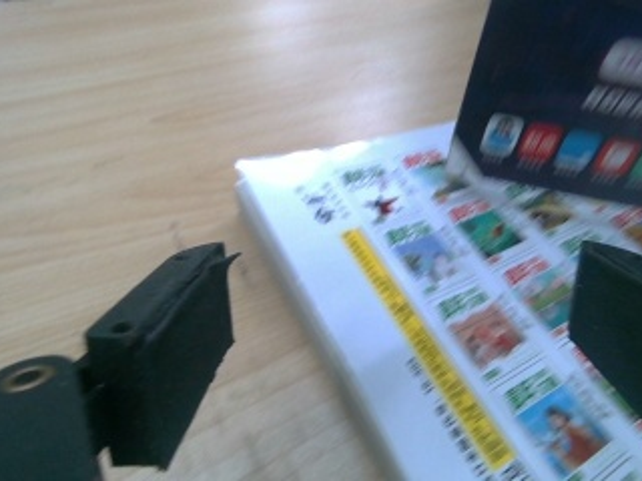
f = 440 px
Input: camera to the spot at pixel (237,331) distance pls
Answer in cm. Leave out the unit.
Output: 16.8
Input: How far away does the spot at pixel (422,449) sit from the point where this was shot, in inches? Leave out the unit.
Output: 4.9
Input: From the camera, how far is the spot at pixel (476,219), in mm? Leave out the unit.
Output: 183
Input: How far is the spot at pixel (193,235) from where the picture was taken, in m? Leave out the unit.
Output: 0.197
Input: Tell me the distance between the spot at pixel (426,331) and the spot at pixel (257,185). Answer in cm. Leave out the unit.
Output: 8.8
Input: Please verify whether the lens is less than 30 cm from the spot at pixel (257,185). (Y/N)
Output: Y.
